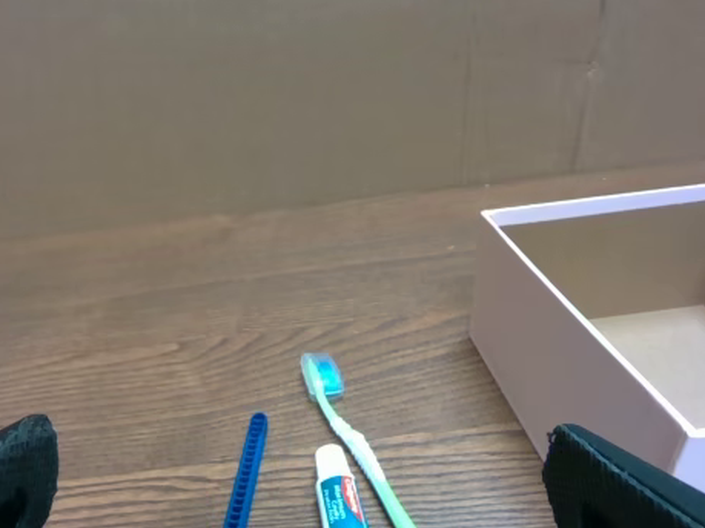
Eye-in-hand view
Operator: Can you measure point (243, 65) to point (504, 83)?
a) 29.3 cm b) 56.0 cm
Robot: a)
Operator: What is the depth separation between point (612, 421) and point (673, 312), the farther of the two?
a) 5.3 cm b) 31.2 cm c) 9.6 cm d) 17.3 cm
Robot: d)
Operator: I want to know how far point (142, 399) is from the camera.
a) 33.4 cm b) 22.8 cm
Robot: a)
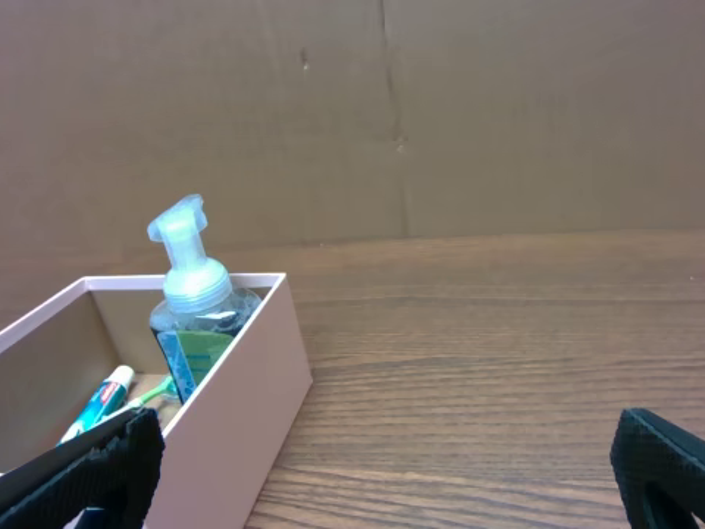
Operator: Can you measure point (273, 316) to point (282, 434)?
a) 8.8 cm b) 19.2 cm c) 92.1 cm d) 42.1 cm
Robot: a)
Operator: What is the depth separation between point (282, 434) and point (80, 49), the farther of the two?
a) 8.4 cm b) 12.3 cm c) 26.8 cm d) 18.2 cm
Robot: c)
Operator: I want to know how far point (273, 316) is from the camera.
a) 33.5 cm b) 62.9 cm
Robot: a)
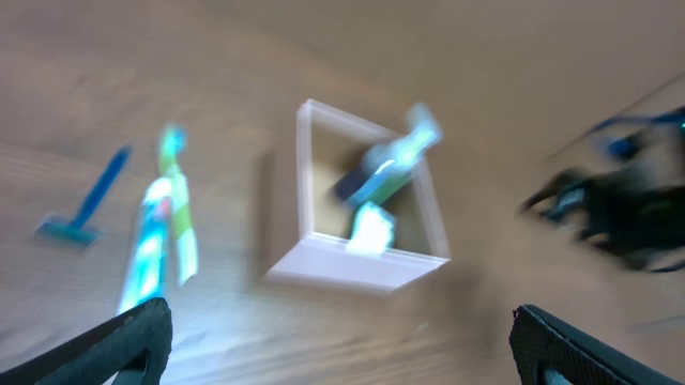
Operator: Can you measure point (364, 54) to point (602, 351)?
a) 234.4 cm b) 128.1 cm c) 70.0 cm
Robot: c)
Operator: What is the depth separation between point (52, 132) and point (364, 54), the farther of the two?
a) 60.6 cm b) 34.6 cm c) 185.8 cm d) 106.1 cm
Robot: b)
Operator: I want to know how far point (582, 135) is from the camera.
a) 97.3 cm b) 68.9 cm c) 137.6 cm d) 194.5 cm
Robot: a)
